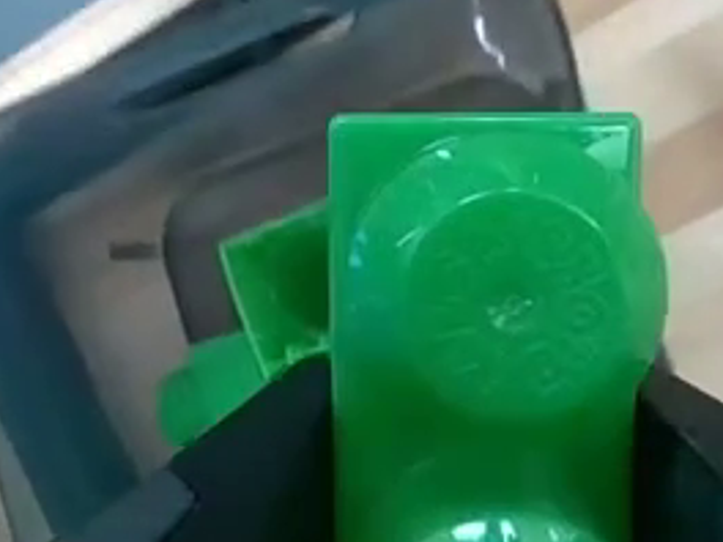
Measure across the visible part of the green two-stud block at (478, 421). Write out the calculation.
Real span ~ 2.9 cm
Opposite edges: (335, 421), (633, 421)
Span in the image = 633 - 335 = 298 px
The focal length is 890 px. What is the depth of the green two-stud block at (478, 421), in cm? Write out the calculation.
Depth = focal length * real span / span in the image = 890 * 2.9 / 298 = 8.7 cm
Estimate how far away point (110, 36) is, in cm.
25.5
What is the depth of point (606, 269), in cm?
8.0
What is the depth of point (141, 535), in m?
0.063
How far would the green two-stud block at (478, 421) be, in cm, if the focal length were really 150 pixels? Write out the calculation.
Depth = focal length * real span / span in the image = 150 * 2.9 / 298 = 1.5 cm
